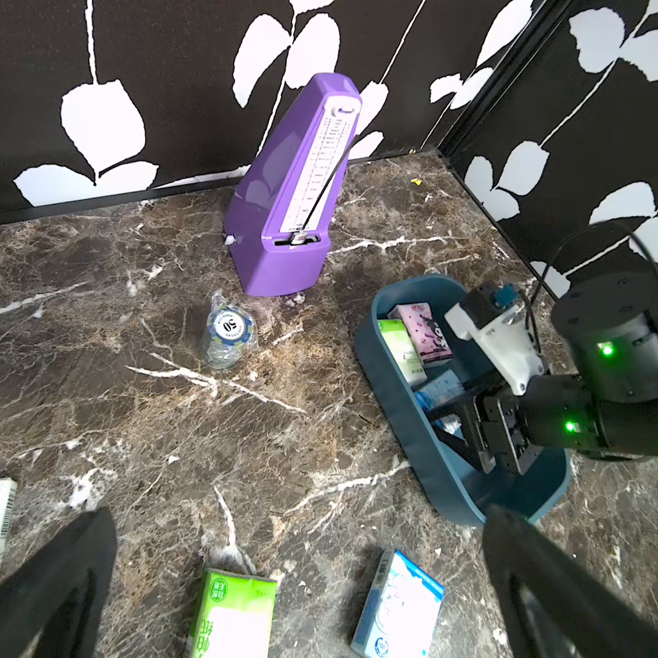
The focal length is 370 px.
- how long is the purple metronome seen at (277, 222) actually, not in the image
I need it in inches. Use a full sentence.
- The overall length of the purple metronome seen at (277, 222) works out to 7.8 in.
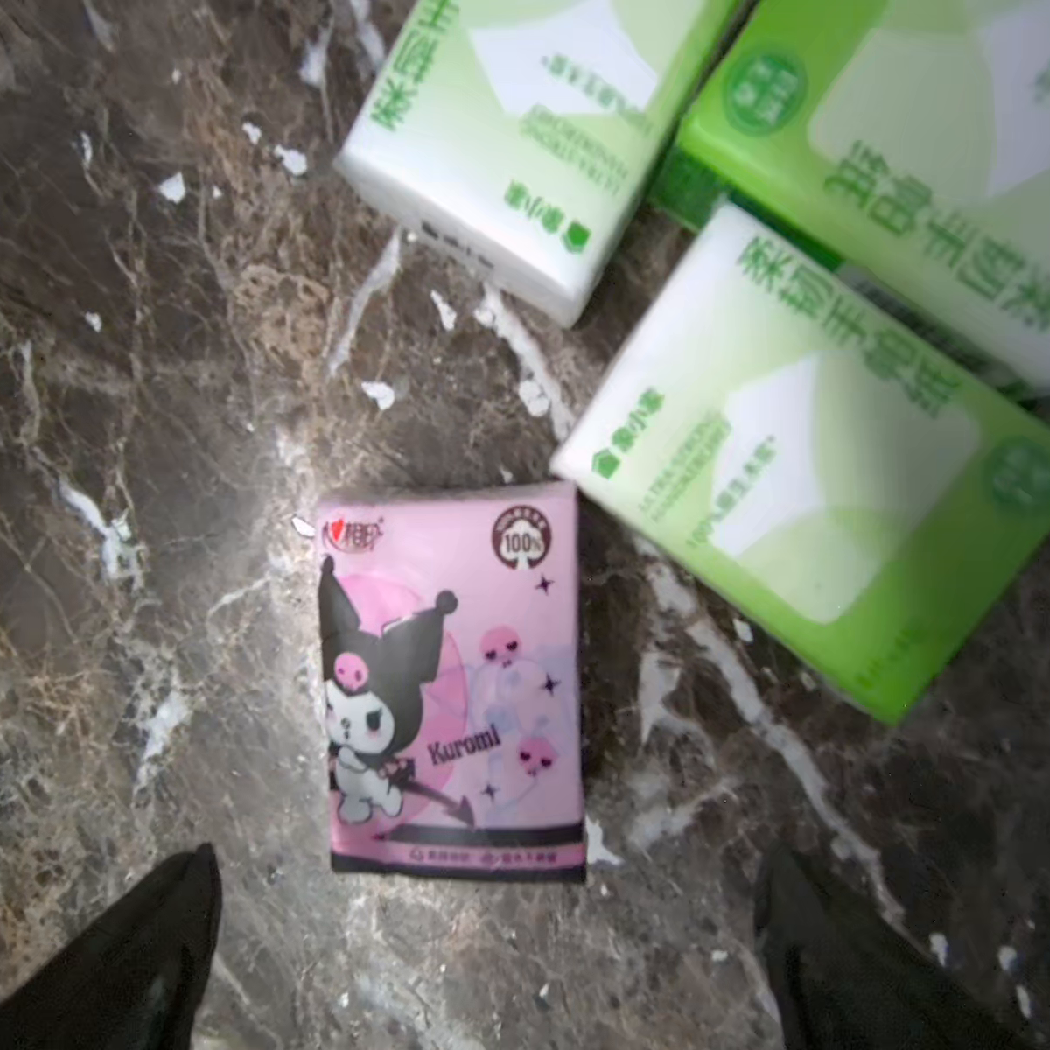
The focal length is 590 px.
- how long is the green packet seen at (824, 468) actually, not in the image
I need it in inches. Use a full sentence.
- The overall length of the green packet seen at (824, 468) works out to 2.8 in.
